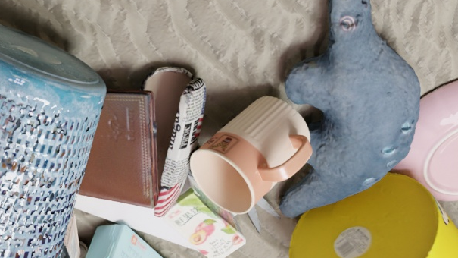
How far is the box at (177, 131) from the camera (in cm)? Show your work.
Opposite edges: (159, 67), (170, 209)
Actual span ≈ 15.0 cm
Span in pixels = √((170 - 159)² + (209 - 67)²) = 142 px
Focal length ≈ 690 px
Distance from the camera = focal length · actual span / span in pixels = 690 · 15.0 / 142 = 72.9 cm
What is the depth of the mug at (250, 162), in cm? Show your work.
Opposite edges: (204, 195), (300, 114)
Actual span ≈ 13.0 cm
Span in pixels = √((300 - 204)² + (195 - 114)²) = 126 px
Distance from the camera = focal length · actual span / span in pixels = 690 · 13.0 / 126 = 71.2 cm
